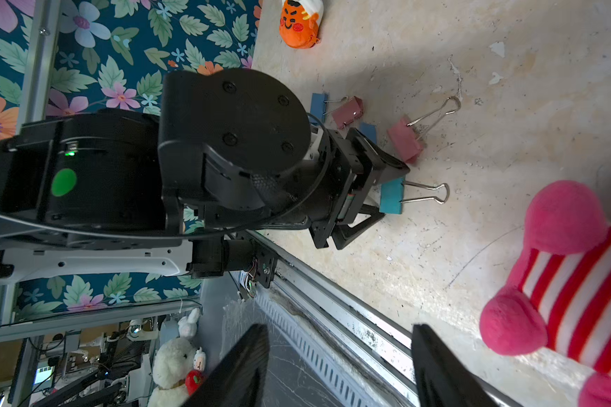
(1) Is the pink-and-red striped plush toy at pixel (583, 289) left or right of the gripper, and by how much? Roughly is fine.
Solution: right: 140 mm
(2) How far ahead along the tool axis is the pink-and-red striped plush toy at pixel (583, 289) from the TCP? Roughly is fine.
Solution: about 37 mm
